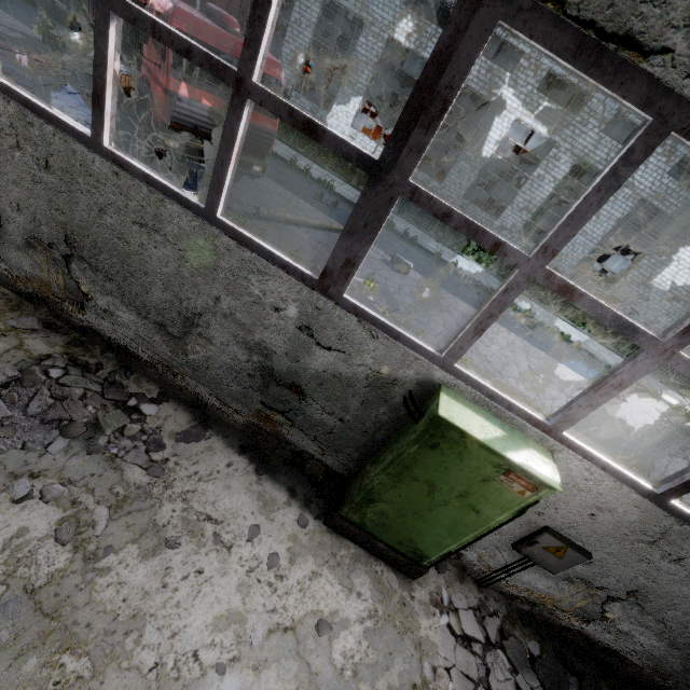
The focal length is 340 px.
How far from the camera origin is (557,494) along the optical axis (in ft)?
12.5

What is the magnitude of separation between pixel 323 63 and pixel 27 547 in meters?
46.2

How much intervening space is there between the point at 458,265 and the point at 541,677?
51.6 ft

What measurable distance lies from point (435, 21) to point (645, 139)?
38866 mm

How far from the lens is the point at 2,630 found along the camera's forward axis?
2.72m

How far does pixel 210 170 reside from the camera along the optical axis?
8883 millimetres

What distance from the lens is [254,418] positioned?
4.66 metres

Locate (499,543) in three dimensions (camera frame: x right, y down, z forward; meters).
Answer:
(2.00, 2.57, 4.46)

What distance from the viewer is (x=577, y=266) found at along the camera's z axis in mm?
31156

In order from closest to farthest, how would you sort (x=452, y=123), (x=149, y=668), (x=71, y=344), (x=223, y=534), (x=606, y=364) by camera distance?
1. (x=149, y=668)
2. (x=223, y=534)
3. (x=71, y=344)
4. (x=606, y=364)
5. (x=452, y=123)

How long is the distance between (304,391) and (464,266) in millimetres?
15762

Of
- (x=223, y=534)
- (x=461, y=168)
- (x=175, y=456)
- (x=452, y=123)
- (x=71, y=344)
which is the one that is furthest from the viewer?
(x=452, y=123)

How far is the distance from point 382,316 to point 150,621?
3.55 meters

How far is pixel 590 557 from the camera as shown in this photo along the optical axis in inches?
159

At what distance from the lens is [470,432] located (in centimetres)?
315

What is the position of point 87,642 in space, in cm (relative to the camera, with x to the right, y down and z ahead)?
(-215, 248, 288)

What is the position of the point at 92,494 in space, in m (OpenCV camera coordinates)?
(-2.65, 1.57, 3.62)

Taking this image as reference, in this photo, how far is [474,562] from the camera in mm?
4781

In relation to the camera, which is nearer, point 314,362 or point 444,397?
point 444,397

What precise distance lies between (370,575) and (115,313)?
15.3ft

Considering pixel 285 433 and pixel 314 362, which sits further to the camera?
pixel 285 433

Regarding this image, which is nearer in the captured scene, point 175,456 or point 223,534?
point 223,534

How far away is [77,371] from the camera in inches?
171
